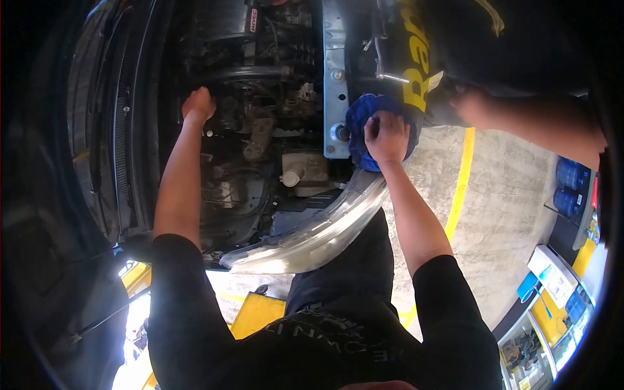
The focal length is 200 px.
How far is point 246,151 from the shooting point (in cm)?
61.1

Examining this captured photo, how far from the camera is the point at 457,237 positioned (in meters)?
1.27

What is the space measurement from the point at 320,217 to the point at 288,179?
0.434 feet

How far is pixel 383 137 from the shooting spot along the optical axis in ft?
1.31

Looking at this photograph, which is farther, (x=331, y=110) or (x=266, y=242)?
(x=266, y=242)

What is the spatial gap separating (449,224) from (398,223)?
1.31 m

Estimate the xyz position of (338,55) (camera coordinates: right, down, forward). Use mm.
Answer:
(74, -346, 391)

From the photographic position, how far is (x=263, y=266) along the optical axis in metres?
0.52

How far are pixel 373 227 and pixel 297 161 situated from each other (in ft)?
1.17

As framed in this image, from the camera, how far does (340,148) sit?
467 mm

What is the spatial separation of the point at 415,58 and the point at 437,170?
39.98 inches

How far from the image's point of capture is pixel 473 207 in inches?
46.65

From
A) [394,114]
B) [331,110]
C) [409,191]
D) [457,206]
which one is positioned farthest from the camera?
[457,206]

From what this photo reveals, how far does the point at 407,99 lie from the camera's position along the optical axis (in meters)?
0.40

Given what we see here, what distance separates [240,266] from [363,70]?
0.61 metres

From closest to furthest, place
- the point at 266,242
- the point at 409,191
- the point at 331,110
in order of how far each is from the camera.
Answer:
the point at 409,191, the point at 331,110, the point at 266,242

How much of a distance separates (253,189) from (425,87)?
0.64m

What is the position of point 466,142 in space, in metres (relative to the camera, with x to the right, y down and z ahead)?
(1.133, -0.402, 1.046)

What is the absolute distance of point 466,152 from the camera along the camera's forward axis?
1056mm

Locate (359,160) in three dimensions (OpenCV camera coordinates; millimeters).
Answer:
(126, -94, 475)

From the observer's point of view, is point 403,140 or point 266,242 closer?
point 403,140

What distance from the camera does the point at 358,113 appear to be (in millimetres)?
429
